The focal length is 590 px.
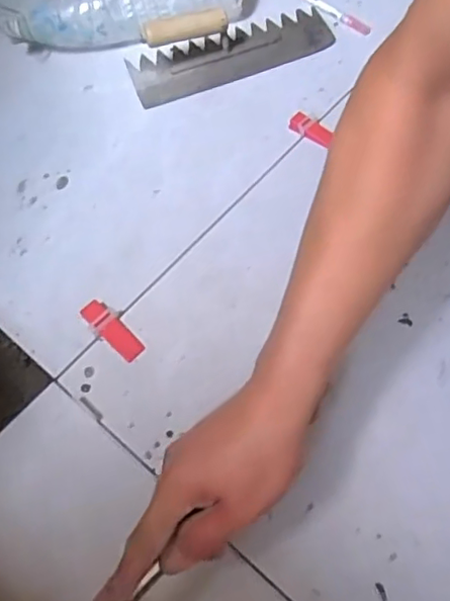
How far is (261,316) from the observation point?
57.1 centimetres

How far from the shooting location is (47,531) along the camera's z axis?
51.1cm

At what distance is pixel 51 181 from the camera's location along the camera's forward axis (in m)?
0.703

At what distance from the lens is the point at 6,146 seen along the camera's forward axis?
0.729 m

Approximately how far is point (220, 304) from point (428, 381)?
0.206m

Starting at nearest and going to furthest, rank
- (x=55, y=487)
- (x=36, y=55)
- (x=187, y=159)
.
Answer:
1. (x=55, y=487)
2. (x=187, y=159)
3. (x=36, y=55)

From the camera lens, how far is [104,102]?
767mm

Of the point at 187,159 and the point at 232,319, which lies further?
the point at 187,159

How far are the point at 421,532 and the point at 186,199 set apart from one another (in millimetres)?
402

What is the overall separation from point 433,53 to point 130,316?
0.390 m

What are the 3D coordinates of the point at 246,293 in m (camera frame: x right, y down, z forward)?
(0.022, -0.009, 0.581)

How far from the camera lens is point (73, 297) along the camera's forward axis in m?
0.614

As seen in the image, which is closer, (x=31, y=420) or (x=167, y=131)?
(x=31, y=420)

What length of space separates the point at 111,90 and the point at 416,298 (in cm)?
49.4

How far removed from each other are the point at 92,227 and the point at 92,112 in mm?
189

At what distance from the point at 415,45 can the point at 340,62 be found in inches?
18.06

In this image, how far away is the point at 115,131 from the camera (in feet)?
2.396

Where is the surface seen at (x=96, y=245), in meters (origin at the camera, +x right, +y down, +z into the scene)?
(-0.138, -0.063, 0.652)

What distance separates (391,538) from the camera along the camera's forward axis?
47.2 cm

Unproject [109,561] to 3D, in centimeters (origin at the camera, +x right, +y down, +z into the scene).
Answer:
(-8.4, 19.2, 48.5)

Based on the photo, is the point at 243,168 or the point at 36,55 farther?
the point at 36,55

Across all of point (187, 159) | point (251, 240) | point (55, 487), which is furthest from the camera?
point (187, 159)

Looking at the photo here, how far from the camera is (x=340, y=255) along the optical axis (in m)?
0.362
